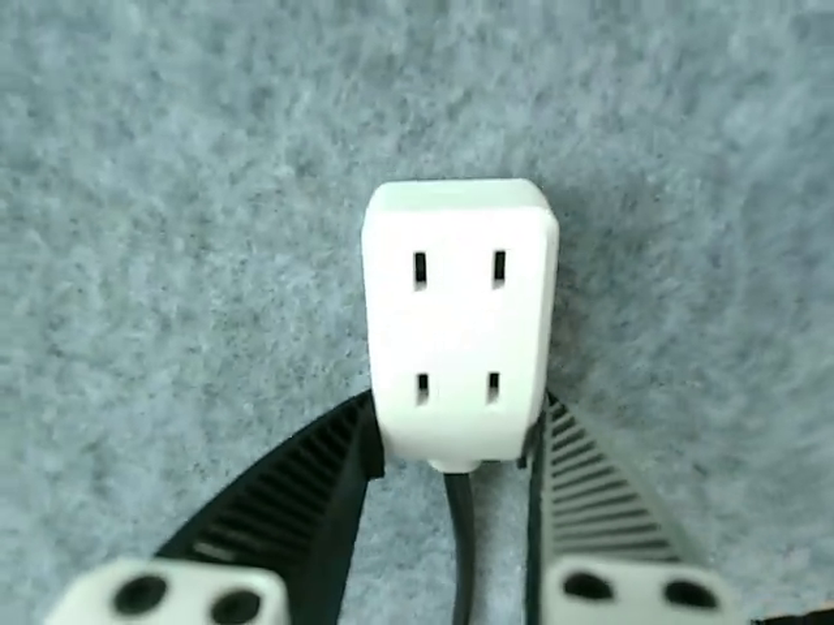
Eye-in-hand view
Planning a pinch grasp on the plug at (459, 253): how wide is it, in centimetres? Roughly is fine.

3

